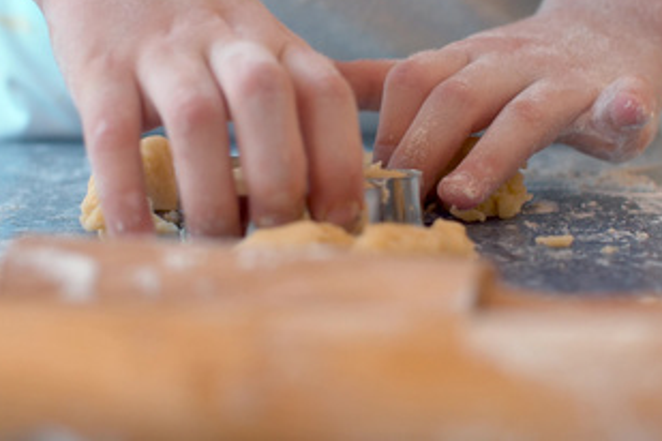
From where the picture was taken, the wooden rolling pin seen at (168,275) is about 50.6 cm away.
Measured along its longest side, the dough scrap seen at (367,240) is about 7.8 cm.
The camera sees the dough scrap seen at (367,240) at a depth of 58.8 cm.
